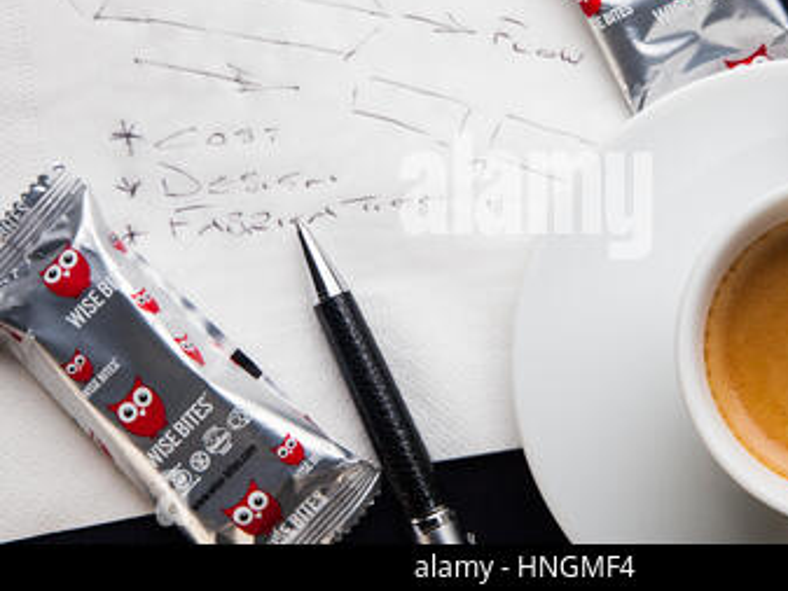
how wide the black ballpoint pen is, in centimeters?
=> 1.0
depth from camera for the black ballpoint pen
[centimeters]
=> 33.7
